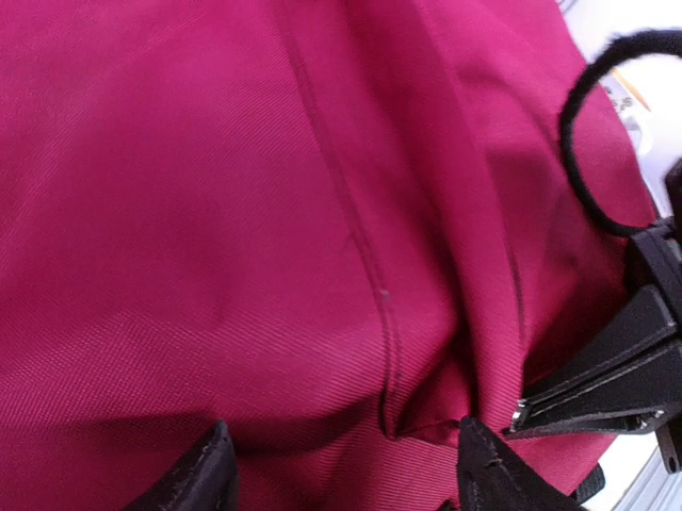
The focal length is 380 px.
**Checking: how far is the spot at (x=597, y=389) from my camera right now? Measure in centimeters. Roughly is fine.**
11 centimetres.

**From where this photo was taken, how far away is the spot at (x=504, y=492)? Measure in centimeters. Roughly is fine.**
6 centimetres.

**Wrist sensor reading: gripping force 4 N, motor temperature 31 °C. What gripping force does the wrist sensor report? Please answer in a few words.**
4 N

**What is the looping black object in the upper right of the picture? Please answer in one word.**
Cable

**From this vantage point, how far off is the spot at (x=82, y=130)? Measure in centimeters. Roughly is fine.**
10 centimetres.

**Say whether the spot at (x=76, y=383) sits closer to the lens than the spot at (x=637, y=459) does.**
Yes.

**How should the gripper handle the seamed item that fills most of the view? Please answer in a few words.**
Pinch a raised fold gently.

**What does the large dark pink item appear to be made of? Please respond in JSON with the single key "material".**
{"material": "fabric"}

